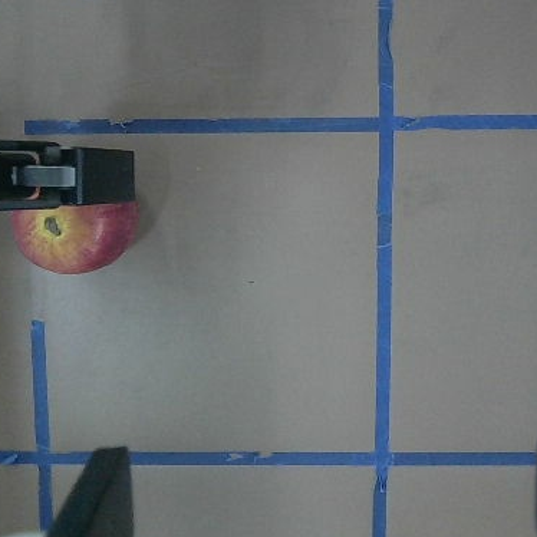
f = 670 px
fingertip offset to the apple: 14.3 cm left, then 1.8 cm up, then 24.8 cm forward
